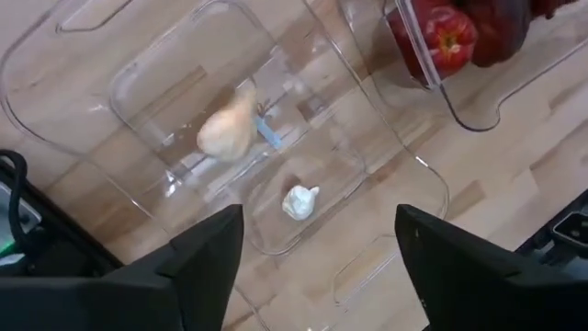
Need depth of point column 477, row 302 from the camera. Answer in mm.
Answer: 66 millimeters
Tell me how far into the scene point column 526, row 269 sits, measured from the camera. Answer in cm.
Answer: 6.1 centimeters
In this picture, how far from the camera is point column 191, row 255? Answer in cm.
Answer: 6.7 centimeters
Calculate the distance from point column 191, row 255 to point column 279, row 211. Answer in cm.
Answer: 24.0 centimeters
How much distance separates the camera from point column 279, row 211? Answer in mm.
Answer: 306 millimeters
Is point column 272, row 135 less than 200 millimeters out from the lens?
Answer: no
